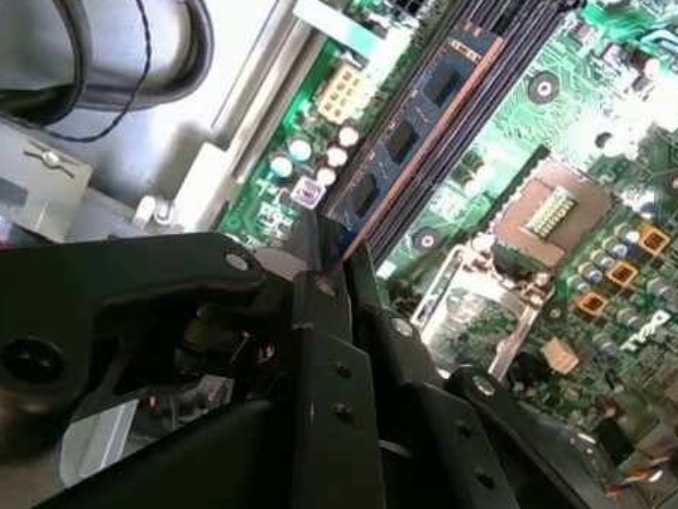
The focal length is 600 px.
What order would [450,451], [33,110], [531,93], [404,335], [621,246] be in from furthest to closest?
1. [621,246]
2. [531,93]
3. [33,110]
4. [404,335]
5. [450,451]

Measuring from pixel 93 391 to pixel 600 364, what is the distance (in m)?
0.272

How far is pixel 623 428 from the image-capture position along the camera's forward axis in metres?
0.299

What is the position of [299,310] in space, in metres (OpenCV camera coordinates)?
(-0.007, 0.010, 0.107)

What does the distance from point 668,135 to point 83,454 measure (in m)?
0.252

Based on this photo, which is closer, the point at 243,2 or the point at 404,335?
the point at 404,335

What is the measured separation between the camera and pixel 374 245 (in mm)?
252

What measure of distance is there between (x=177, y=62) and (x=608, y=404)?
0.263 m

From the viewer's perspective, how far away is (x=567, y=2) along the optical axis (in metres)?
0.204

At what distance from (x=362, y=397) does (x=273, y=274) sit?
42mm

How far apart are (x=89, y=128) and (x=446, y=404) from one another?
20.0cm

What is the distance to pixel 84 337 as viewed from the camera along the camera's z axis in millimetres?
72

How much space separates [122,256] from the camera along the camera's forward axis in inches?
3.60

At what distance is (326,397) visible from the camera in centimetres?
8.2

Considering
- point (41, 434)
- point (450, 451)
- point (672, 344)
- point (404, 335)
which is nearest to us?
point (41, 434)

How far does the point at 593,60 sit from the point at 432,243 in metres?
0.093

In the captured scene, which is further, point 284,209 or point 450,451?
point 284,209

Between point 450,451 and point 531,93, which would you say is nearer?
point 450,451

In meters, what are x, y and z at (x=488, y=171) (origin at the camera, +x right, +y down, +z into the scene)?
(0.060, -0.033, 0.244)

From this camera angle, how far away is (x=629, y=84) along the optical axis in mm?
235

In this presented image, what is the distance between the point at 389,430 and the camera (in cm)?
10.0

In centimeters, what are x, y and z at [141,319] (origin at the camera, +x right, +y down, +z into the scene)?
(-3.0, 1.0, 8.9)

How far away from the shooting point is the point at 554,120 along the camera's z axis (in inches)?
9.41
